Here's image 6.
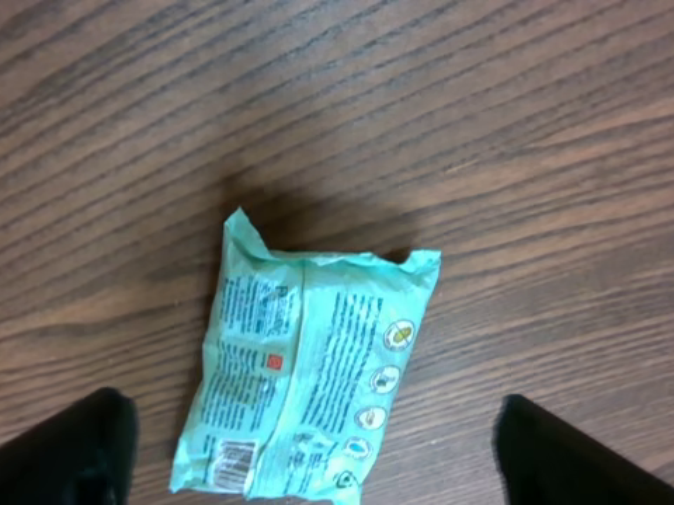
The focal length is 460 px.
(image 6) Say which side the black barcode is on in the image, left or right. left
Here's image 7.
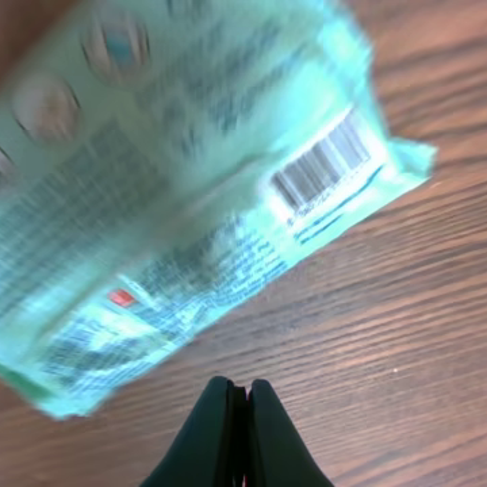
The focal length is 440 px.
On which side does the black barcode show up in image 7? right
